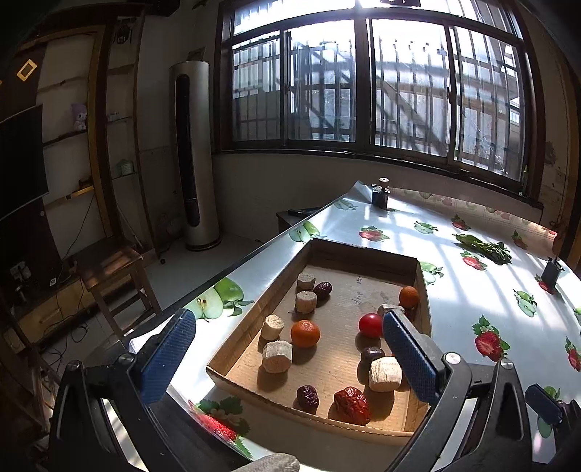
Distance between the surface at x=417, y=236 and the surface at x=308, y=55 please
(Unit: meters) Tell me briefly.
About 1.62 m, straight-line.
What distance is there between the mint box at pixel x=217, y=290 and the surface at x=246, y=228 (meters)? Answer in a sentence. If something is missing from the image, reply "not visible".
not visible
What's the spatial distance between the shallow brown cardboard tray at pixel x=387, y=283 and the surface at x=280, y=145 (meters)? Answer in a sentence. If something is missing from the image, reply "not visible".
I'd say 1.61 m.
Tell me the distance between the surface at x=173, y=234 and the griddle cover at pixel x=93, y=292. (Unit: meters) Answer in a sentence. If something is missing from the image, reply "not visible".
not visible
